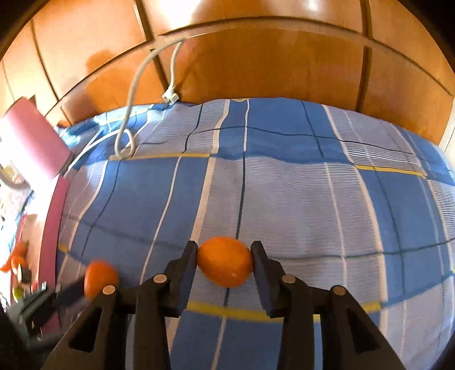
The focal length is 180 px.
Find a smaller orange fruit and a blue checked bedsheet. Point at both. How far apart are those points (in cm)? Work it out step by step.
Smaller orange fruit: pixel (225, 260), depth ≈ 9.5 cm
Blue checked bedsheet: pixel (345, 197), depth ≈ 14.2 cm
Difference in the image plane ≈ 12.4 cm
Depth difference = 14.2 − 9.5 = 4.7 cm
Distance = √(difference in the image plane² + depth difference²) = √(12.4² + 4.7²) = 13.3 cm
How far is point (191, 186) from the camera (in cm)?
18.2
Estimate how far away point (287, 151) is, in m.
0.186
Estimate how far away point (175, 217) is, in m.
0.164
